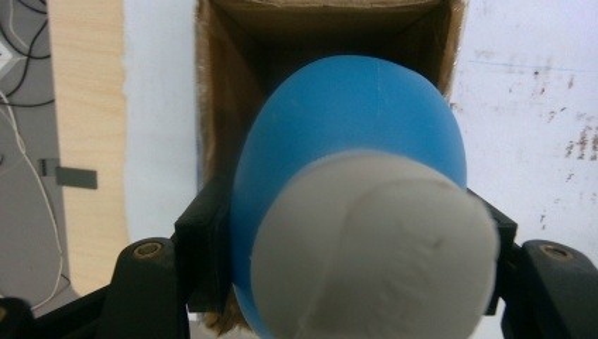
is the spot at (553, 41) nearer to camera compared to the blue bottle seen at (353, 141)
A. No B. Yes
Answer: A.
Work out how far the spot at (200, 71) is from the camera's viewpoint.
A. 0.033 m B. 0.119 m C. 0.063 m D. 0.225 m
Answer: B.
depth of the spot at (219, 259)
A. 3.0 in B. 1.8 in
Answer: A.
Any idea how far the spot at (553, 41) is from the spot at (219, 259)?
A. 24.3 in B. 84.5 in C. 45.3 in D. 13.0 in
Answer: D.
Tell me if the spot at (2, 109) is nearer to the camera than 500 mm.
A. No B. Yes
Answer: A.
